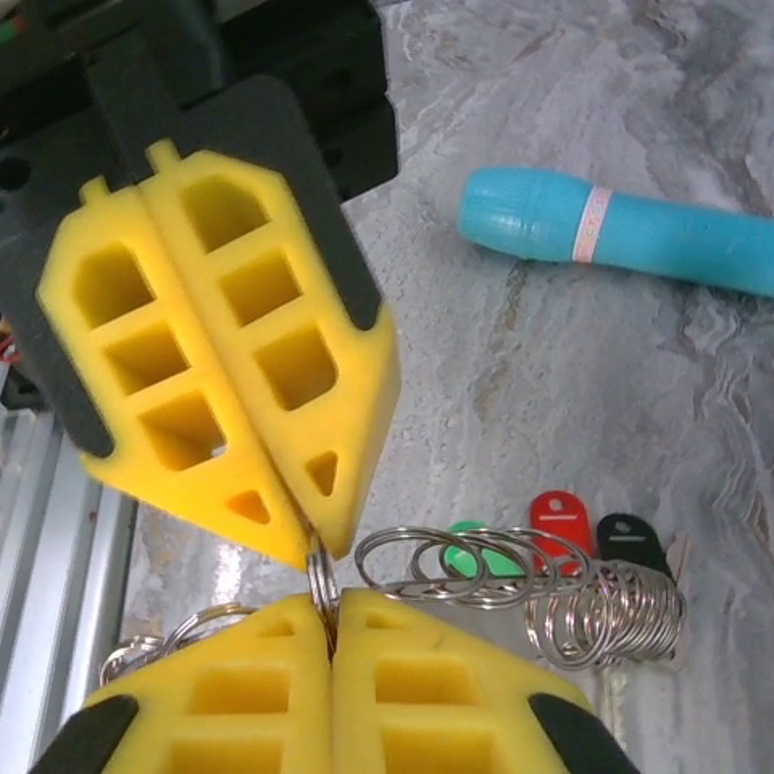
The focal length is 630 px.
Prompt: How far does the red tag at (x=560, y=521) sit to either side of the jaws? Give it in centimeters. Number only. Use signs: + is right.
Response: 9.1

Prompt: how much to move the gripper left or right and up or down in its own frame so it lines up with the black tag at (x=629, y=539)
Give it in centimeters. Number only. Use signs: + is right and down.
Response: (11.3, 7.9)

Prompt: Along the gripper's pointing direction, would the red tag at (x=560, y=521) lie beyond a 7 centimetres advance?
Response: Yes

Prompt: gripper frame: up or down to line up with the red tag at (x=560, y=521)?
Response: down

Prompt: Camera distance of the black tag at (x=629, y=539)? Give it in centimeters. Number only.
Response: 23.4

